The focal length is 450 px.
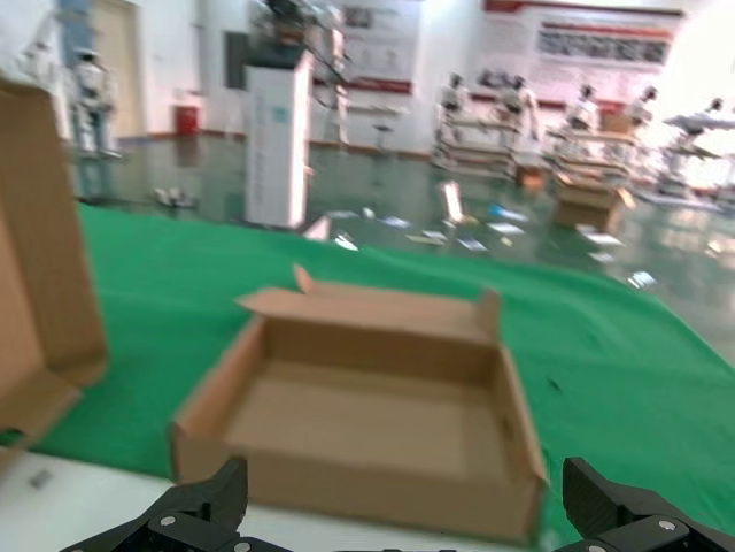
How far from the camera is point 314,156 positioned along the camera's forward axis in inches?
229.64

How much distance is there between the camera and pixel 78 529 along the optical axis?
276 millimetres

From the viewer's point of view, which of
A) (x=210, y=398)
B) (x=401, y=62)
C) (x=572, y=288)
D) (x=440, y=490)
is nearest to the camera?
(x=440, y=490)

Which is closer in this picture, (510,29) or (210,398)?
(210,398)

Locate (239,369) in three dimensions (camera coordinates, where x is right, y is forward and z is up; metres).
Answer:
(-0.114, 0.391, -0.079)

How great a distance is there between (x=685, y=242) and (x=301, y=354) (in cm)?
461.9

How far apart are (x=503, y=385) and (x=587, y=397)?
0.387 ft

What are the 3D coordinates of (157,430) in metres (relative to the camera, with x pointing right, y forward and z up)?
(-0.170, 0.359, -0.122)

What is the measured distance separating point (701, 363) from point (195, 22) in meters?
7.312

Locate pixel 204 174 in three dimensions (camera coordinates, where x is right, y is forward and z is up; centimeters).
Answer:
(-185.2, 503.7, 117.2)

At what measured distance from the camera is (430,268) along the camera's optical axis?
0.748 meters

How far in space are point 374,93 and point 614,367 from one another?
19.952 feet

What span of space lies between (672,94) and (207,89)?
239.94 inches

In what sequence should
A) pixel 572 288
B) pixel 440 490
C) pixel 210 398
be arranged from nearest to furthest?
1. pixel 440 490
2. pixel 210 398
3. pixel 572 288

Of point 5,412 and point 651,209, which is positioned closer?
point 5,412

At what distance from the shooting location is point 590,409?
17.06 inches

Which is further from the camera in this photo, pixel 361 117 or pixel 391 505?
pixel 361 117

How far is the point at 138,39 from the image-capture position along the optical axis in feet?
17.870

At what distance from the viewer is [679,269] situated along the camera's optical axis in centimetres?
333.0

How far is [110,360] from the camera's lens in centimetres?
44.0

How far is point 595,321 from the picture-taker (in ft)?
2.010

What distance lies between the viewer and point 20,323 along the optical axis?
0.373 meters

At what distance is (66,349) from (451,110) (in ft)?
19.874
